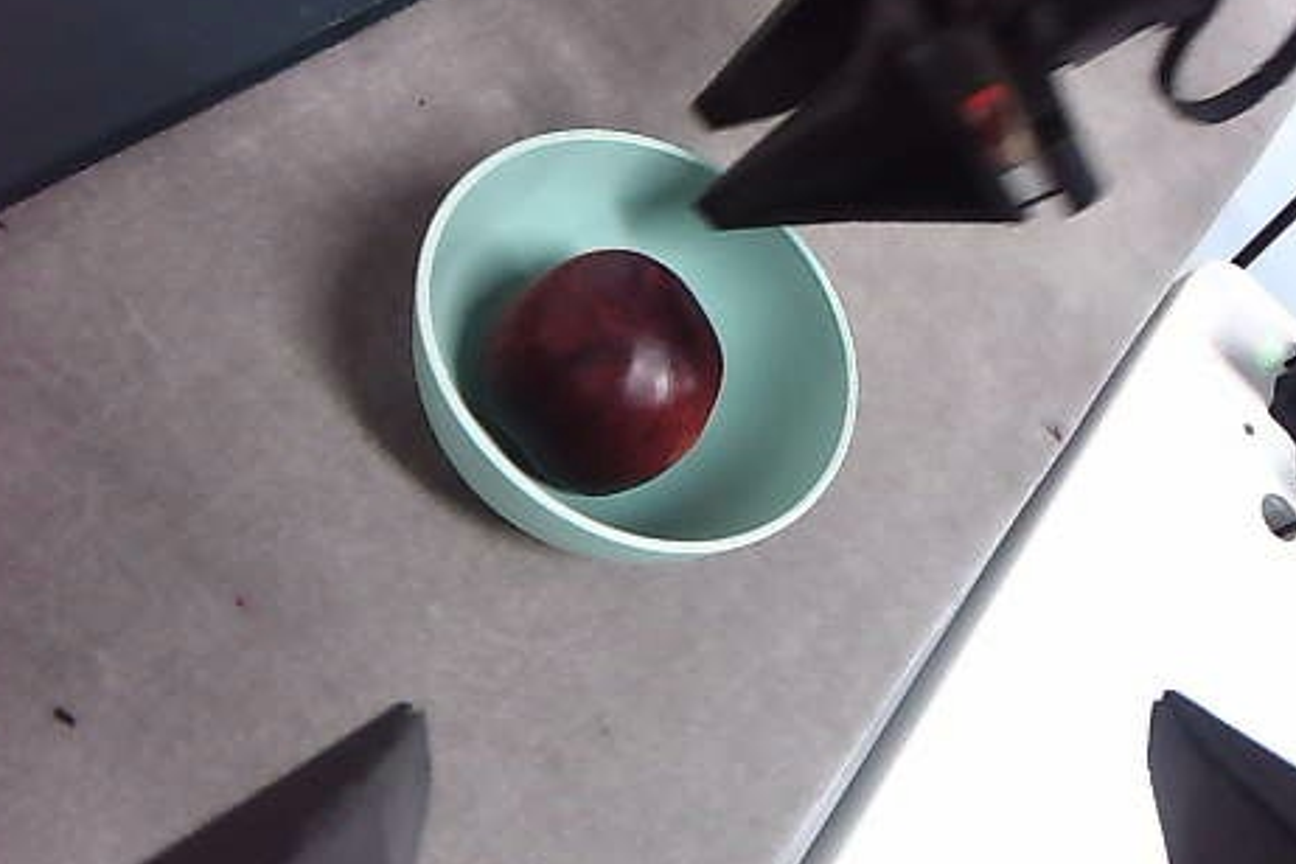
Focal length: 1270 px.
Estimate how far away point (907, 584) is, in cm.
40.5
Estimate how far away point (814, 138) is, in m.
0.321
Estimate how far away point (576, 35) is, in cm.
42.6
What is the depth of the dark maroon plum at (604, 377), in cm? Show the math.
True size ≈ 5.9 cm
Edge pixels: (538, 278), (664, 467)
Apparent size = sqrt((664 - 538)^2 + (467 - 278)^2) = 227 px
Depth = focal length * true size / apparent size = 1270 * 5.9 / 227 = 33.0 cm
